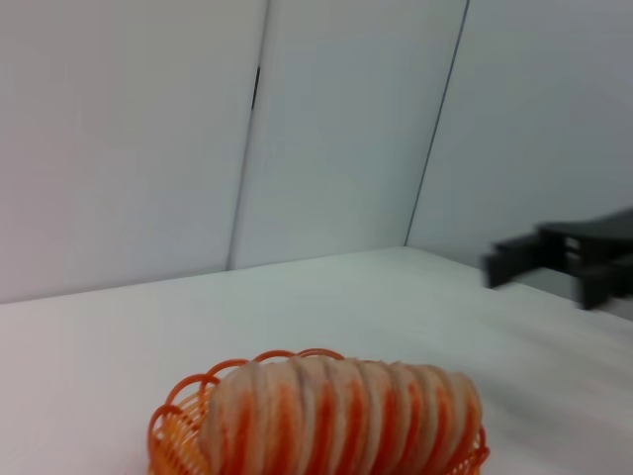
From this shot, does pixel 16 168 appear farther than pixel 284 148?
No

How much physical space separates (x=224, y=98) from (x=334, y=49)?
157 mm

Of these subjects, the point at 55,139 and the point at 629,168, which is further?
the point at 629,168

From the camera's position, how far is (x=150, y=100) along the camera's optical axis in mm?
496

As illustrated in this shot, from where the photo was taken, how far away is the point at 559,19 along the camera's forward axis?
754 mm

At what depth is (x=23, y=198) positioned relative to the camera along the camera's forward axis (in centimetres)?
44.4

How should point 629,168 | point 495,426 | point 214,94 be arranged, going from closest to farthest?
1. point 495,426
2. point 214,94
3. point 629,168

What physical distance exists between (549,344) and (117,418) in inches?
16.77

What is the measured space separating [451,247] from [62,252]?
55.6 cm

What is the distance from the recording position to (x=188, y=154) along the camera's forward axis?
0.540 meters

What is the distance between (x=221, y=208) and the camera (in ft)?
1.939

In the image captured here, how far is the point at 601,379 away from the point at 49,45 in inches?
20.32

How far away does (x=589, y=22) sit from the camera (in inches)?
28.95

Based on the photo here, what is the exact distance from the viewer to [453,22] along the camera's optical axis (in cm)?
79.9

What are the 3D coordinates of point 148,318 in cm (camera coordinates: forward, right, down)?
(46.4, -12.4, 6.0)

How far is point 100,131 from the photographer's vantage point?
0.471m

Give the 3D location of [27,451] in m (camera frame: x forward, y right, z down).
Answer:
(0.291, -0.135, 0.101)

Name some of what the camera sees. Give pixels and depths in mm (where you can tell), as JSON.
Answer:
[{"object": "basket", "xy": [173, 421], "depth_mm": 273}, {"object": "bread", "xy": [341, 417]}]
